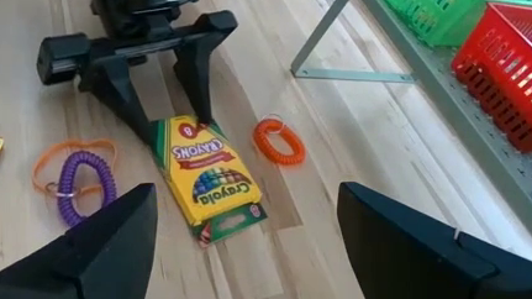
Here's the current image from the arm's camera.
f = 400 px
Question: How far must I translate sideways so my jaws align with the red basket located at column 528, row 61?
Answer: 7.8 in right.

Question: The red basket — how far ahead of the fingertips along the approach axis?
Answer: 6.7 in.

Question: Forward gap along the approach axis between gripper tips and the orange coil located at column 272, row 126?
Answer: 11.1 in.

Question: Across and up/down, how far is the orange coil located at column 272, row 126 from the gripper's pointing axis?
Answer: 1.7 in right, 3.4 in down.

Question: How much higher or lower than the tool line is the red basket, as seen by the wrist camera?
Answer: 0.1 in up.

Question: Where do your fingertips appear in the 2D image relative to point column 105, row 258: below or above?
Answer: Above.

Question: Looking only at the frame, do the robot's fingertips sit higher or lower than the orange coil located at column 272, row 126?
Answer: Lower.

